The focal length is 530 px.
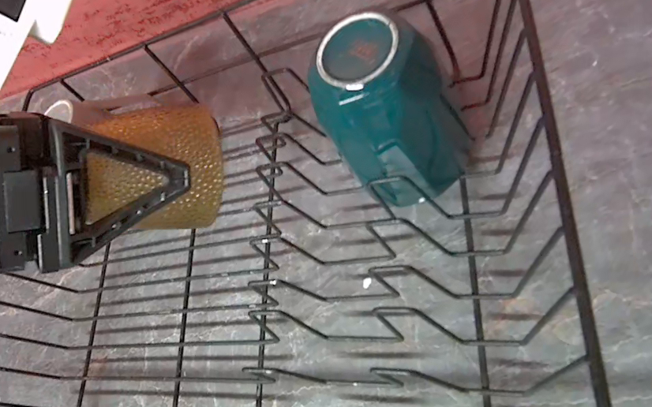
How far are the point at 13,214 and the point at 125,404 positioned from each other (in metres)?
0.29

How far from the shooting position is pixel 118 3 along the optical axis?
1.938 feet

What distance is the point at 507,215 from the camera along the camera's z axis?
38.1 cm

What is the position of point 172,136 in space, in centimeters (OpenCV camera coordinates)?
(-8.8, -3.6, 29.0)

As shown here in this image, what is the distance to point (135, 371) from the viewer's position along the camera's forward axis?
0.46m

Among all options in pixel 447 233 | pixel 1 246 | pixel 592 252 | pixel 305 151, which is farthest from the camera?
pixel 305 151

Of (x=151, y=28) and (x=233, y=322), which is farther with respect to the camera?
(x=151, y=28)

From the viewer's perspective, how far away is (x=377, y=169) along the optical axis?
33.8 centimetres

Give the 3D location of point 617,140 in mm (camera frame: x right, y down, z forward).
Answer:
(177, -39, 370)

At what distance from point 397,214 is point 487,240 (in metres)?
0.06

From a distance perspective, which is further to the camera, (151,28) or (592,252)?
(151,28)

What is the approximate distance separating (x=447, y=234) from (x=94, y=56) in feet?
1.78

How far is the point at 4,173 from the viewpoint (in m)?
0.22

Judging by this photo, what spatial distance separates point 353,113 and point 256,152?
0.680ft

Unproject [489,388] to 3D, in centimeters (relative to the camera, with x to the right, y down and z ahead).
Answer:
(9.4, 10.3, 35.0)

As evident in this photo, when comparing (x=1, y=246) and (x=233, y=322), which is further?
(x=233, y=322)

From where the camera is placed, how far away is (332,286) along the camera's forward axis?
41.3 centimetres

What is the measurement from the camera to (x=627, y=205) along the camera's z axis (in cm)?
35.6

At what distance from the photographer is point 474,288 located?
1.213 ft

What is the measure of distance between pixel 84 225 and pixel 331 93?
0.15 metres

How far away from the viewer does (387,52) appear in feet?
0.96

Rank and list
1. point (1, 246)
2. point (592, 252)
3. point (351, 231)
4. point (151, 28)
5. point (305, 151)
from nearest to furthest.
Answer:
1. point (1, 246)
2. point (592, 252)
3. point (351, 231)
4. point (305, 151)
5. point (151, 28)

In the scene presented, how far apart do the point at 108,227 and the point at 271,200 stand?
0.679ft
